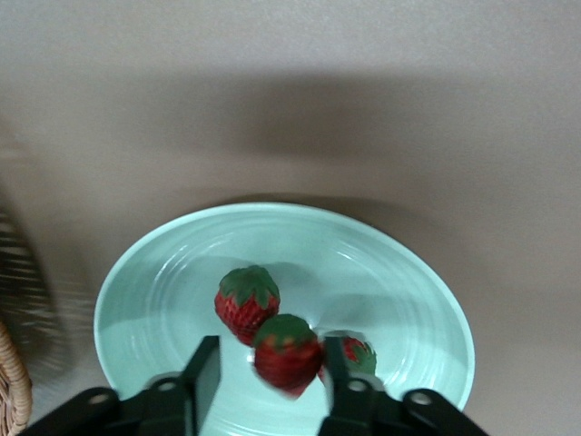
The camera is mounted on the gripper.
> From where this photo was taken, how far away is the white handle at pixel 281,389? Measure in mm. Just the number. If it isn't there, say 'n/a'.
n/a
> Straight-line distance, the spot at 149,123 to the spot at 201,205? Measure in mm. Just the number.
44
